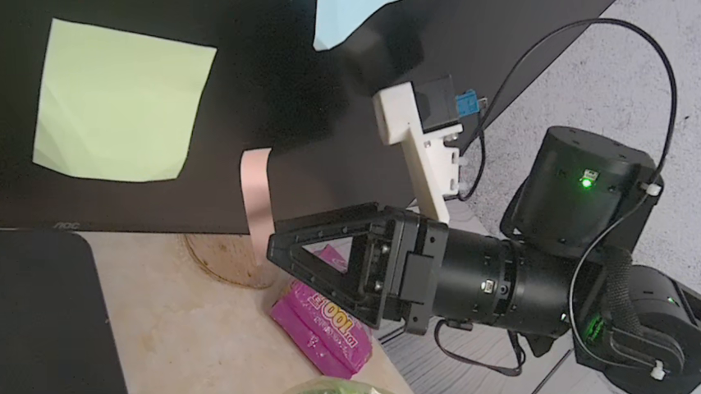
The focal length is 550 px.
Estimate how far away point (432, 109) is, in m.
0.353
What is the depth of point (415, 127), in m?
0.338
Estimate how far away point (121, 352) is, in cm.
51.3
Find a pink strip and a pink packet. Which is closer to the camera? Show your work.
Pink strip: at (254, 162), depth ≈ 35.5 cm
Pink packet: at (330, 336), depth ≈ 66.0 cm
Compare the depths: 35.5 < 66.0
Closer: pink strip
